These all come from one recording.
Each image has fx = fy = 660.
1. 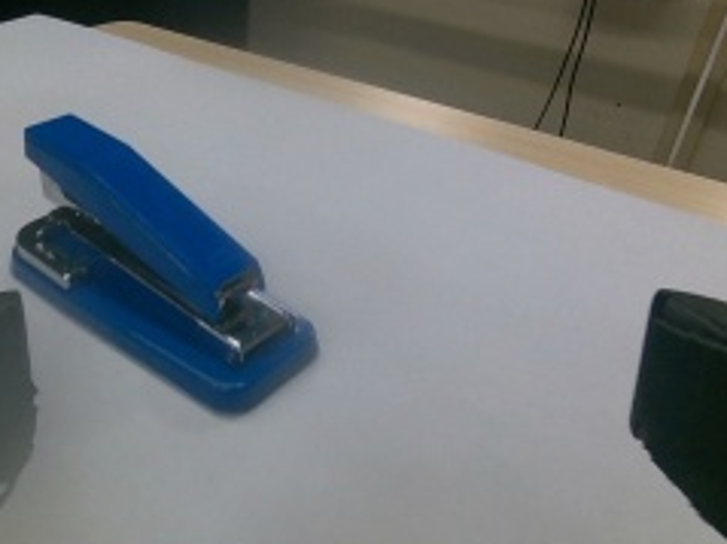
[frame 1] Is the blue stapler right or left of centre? left
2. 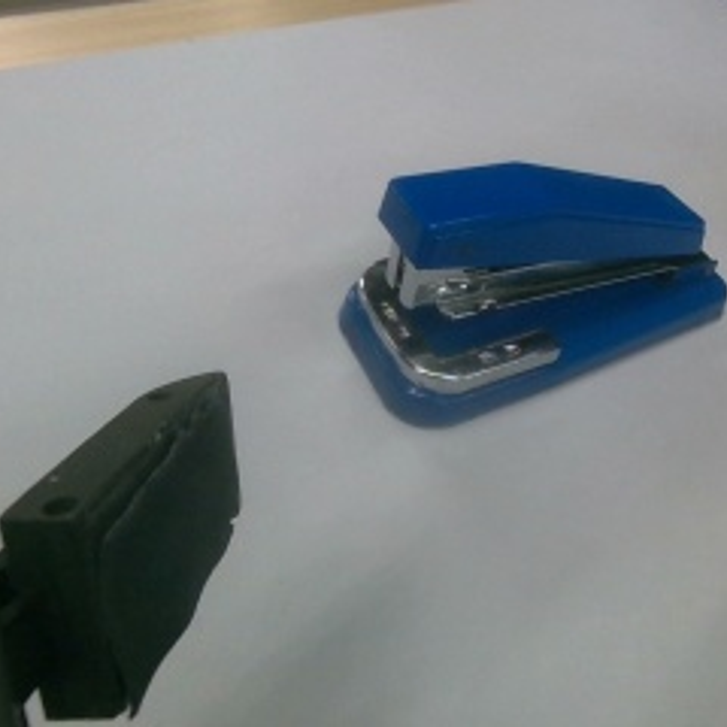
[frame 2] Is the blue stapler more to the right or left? right
